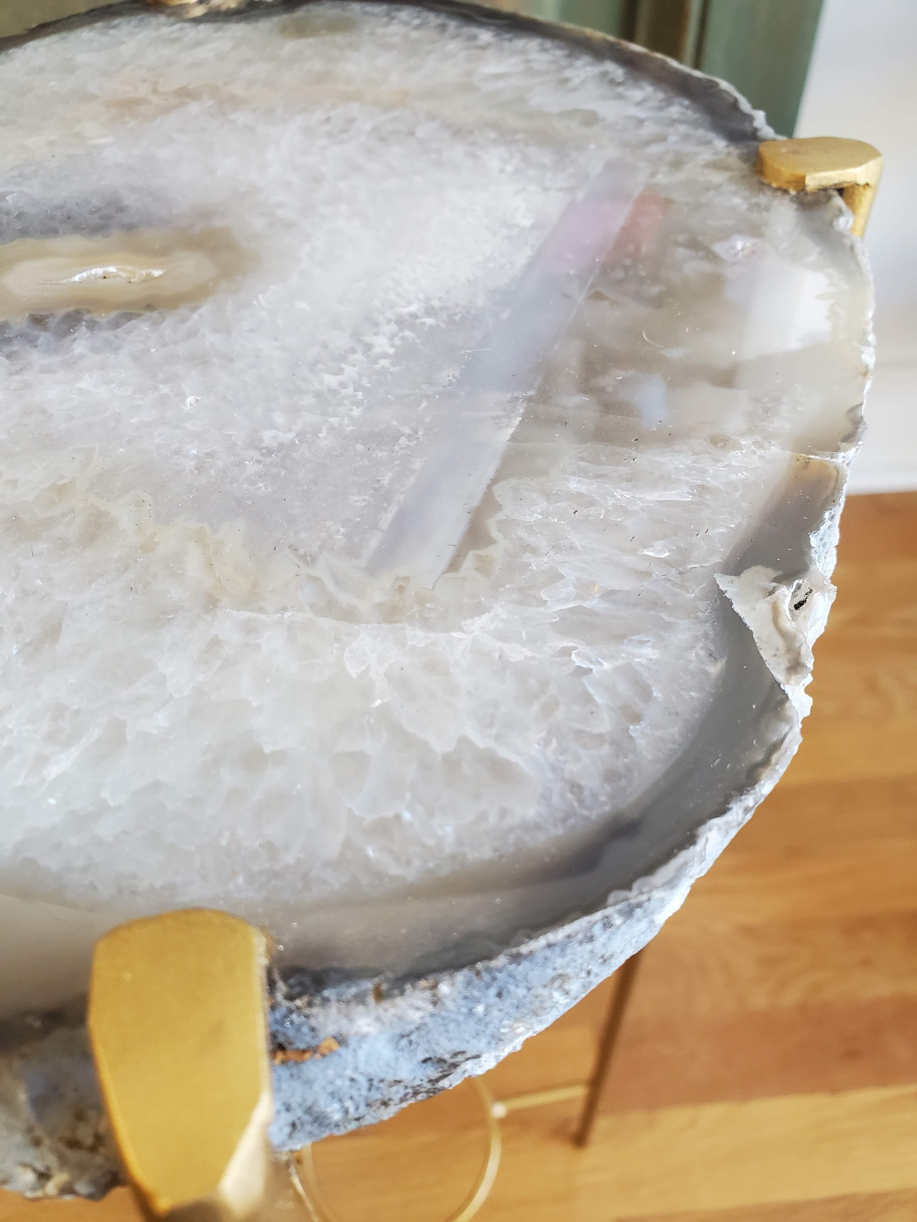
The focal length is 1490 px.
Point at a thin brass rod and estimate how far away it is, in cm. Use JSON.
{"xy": [608, 1046], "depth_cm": 119.0}
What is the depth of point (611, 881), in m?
0.70
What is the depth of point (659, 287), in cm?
91.2
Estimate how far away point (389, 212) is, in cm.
95.8
